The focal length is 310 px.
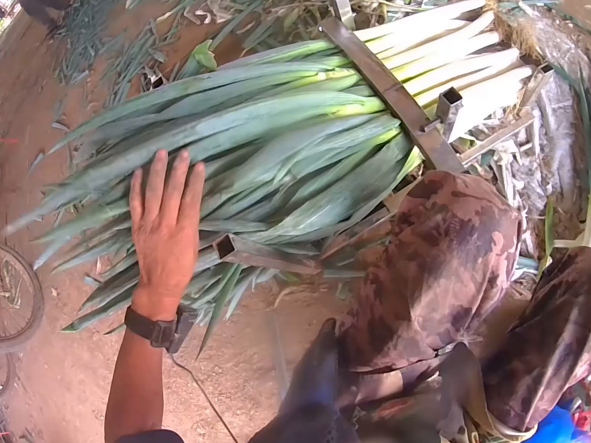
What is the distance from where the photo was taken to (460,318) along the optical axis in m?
0.339

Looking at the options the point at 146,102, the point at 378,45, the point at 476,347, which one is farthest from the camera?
the point at 476,347

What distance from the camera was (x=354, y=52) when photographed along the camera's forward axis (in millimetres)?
470

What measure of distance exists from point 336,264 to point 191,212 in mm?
511

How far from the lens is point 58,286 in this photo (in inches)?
46.83

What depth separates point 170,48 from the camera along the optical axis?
3.928 ft

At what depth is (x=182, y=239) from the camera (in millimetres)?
334

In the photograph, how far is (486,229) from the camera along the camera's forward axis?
0.899ft

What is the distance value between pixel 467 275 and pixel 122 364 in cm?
41.9

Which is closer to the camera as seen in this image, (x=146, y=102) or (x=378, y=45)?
(x=146, y=102)

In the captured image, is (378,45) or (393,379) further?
(378,45)

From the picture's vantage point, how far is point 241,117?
0.356 metres

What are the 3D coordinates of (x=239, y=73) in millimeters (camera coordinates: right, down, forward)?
(-80, -218, 416)

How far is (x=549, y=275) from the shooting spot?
1.208ft

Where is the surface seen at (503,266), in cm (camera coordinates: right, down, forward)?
(23.2, 4.5, 29.0)

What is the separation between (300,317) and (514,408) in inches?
22.88

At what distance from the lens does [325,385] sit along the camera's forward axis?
0.302m

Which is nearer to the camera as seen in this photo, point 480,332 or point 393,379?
point 393,379

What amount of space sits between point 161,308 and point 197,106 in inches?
10.73

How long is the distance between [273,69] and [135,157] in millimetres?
246

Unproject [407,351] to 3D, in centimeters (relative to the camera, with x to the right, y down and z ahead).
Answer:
(13.8, 15.8, 34.2)

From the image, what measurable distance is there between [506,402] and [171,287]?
1.560ft

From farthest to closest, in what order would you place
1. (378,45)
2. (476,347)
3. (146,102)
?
(476,347), (378,45), (146,102)
